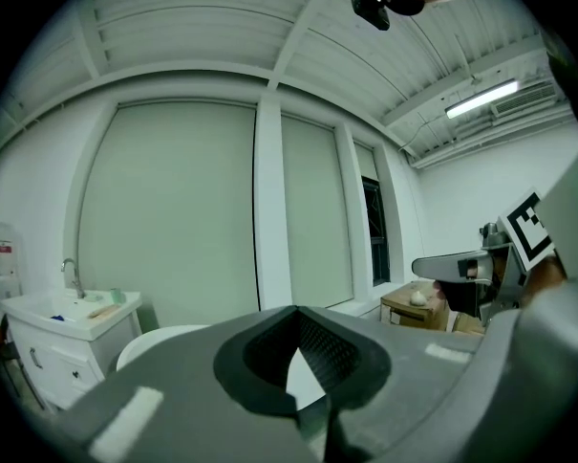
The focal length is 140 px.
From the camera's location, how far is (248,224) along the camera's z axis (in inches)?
42.28

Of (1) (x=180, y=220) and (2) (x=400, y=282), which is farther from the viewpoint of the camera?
(2) (x=400, y=282)

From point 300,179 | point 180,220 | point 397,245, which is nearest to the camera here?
point 180,220

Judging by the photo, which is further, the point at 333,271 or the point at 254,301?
the point at 333,271

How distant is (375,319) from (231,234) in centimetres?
164.1

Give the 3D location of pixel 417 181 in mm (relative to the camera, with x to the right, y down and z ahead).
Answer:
(2509, -1021, 2178)

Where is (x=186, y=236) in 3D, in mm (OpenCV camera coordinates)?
(-701, 32, 882)

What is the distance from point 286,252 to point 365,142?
2.039 m

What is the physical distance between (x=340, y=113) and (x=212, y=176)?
1.641m

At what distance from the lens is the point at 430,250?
81.63 inches

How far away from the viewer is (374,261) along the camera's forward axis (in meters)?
1.787

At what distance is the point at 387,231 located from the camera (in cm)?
177.4

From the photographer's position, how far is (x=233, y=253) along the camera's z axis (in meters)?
1.003

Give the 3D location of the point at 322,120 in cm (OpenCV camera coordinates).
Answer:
(39.0, -136.3, 148.6)

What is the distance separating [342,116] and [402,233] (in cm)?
170.7

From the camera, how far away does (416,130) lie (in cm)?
164.0

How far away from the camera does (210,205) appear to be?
3.189ft

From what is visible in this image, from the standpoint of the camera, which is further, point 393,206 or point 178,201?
point 393,206

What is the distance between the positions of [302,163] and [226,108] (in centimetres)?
90.7

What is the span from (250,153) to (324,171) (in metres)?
0.758

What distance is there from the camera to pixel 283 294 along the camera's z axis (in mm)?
979

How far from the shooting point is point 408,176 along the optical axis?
200.0cm

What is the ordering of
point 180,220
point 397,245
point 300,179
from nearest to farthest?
1. point 180,220
2. point 300,179
3. point 397,245
